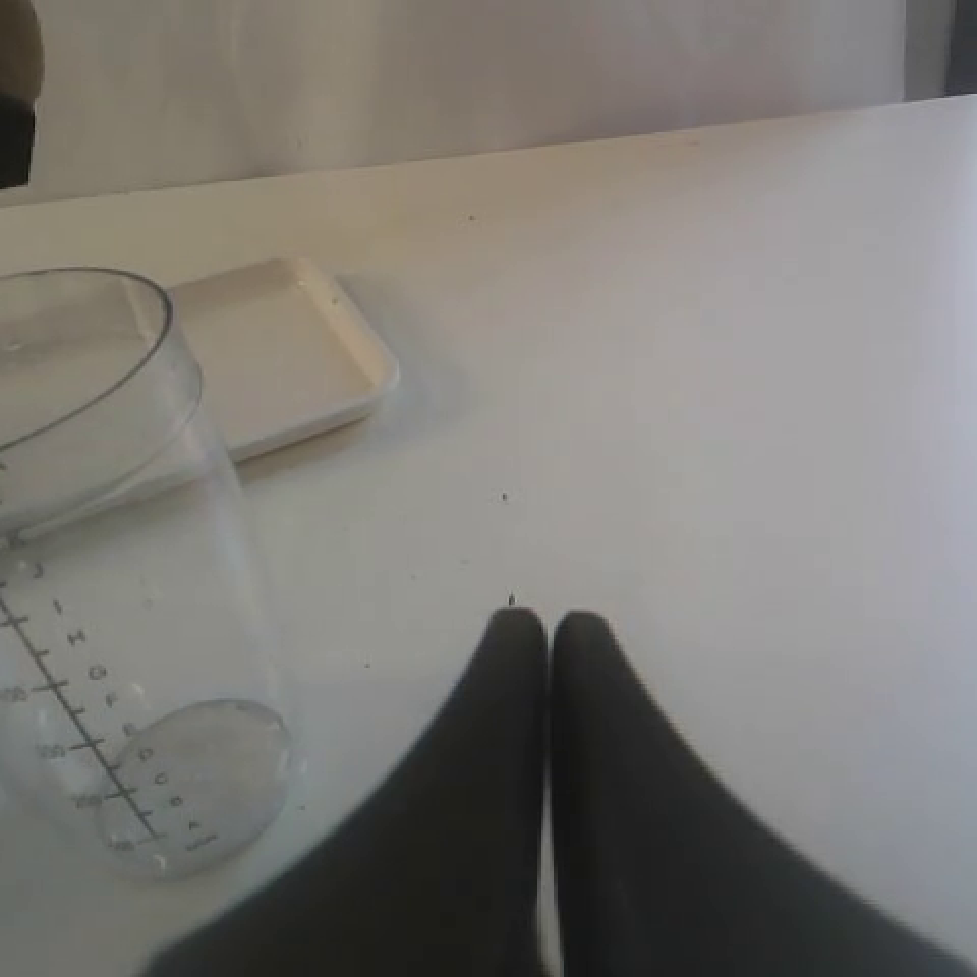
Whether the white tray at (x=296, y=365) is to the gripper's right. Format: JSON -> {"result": false}
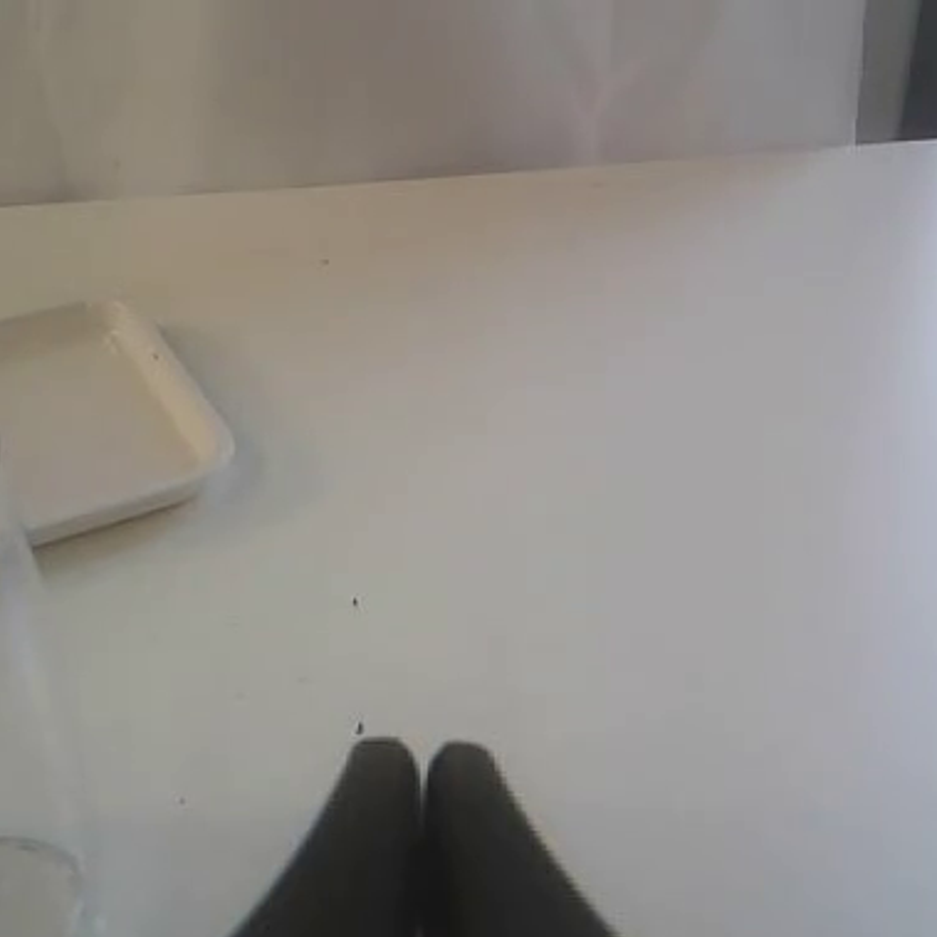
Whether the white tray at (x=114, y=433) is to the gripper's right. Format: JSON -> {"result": false}
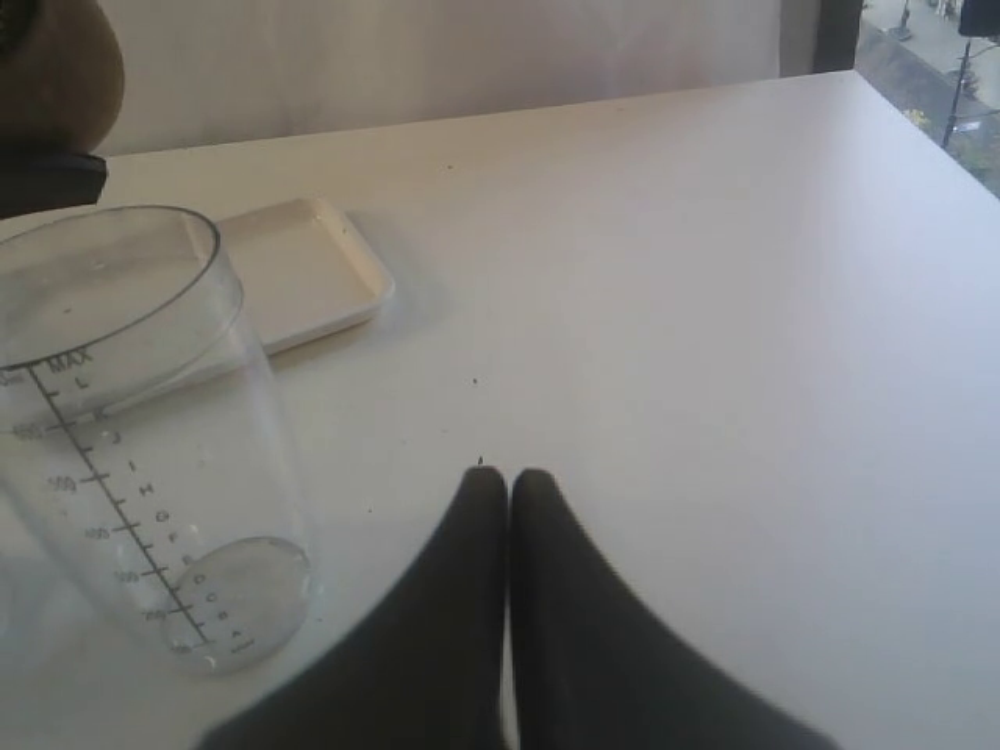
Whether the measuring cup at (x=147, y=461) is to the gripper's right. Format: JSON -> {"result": false}
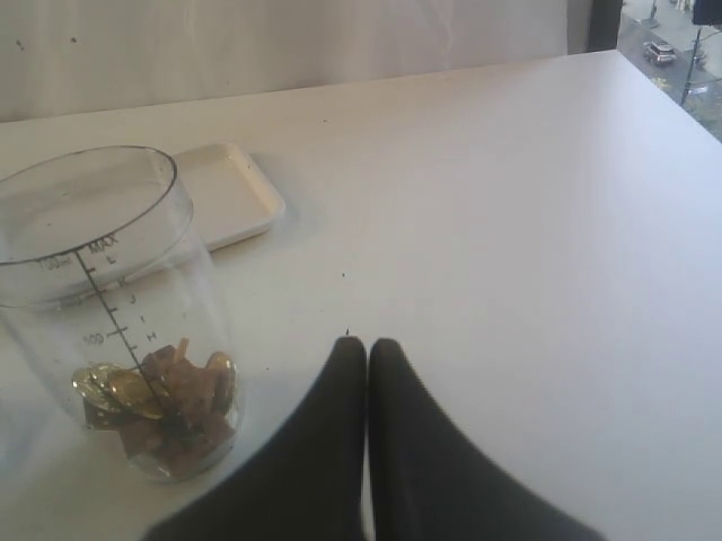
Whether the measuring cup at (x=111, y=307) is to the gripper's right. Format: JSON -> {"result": false}
